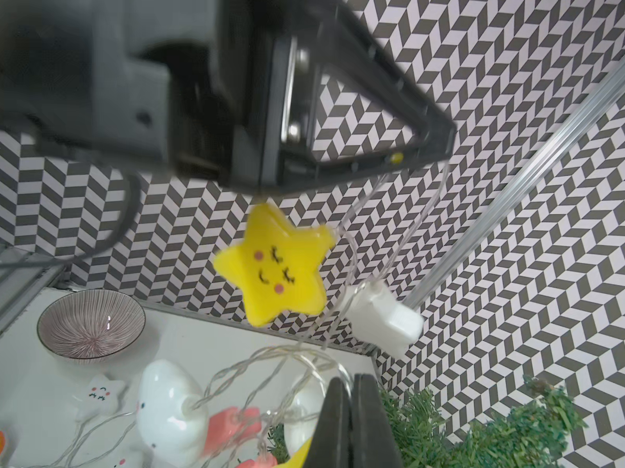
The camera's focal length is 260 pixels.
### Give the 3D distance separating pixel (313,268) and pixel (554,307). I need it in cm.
approx. 57.5cm

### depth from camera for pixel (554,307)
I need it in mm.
approx. 468mm

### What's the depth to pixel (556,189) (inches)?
approx. 21.3in

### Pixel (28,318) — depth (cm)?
approx. 41.8cm

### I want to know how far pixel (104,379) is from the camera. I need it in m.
approx. 0.410m

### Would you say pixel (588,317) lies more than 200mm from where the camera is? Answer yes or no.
yes

